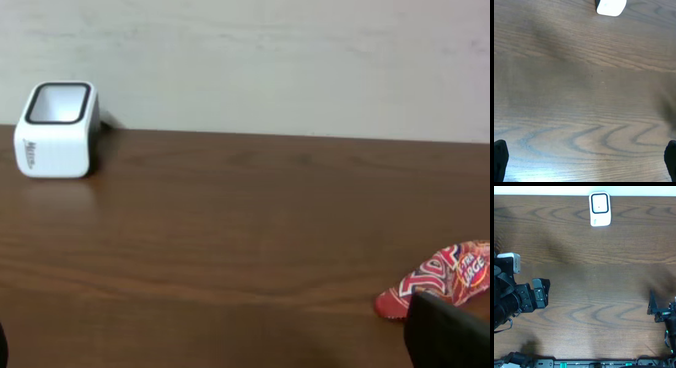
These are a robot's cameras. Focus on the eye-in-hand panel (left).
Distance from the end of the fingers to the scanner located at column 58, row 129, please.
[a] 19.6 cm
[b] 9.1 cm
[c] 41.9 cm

[c]

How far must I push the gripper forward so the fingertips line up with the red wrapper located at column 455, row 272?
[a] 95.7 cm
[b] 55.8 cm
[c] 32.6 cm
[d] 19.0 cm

[d]

